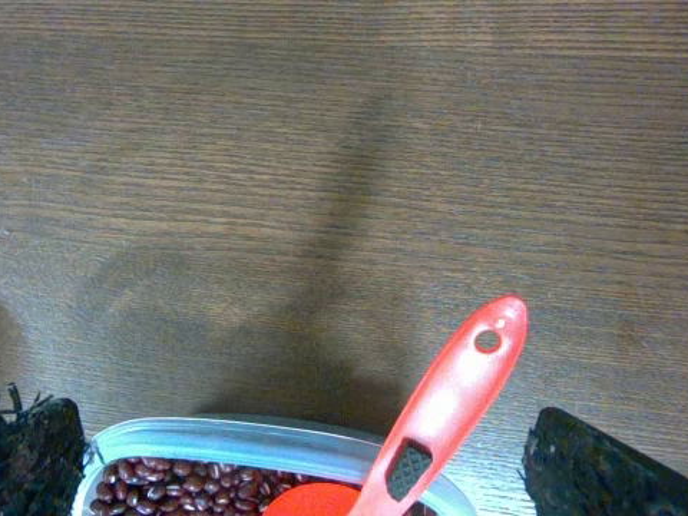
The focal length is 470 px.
| depth of point 627,433 (cm) | 22 |
| point 70,442 depth from viewpoint (cm) | 9 |
| measured depth of point 380,340 (cm) | 23 |
| point 225,142 depth estimate (cm) | 23 |
| measured depth of point 675,184 (cm) | 22 |
| true distance point 70,442 to point 627,433 (cm) | 24 |
